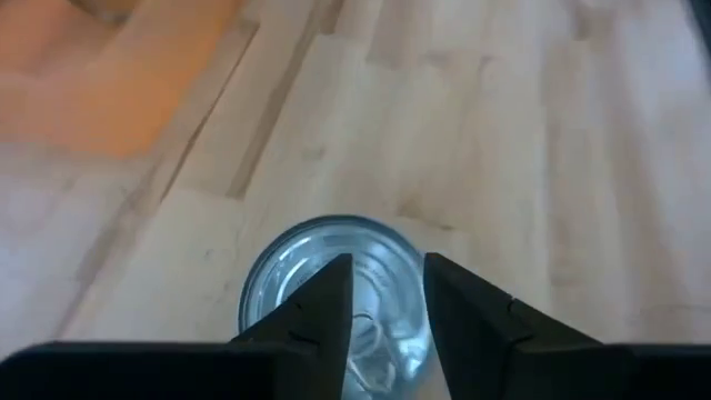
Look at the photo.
For this image, determine the depth of the spot at pixel (429,22).
29.6 cm
How far does the spot at pixel (251,233) lie from the point of view of this shot?
19.8 cm
Range to the spot at pixel (234,300)?
18.0 cm
Find the distance between the spot at pixel (228,285) and the camera.
18.4 cm
Which object, the spot at pixel (203,295) or the spot at pixel (417,85), has more distance to the camera?
the spot at pixel (417,85)
Roughly how far is the spot at pixel (234,300) from the spot at pixel (203,295) in the actual scene?
1.6 cm
please estimate depth for the spot at pixel (123,37)
17.0 cm
The spot at pixel (429,22) and the spot at pixel (228,285): distance?
25.5 cm
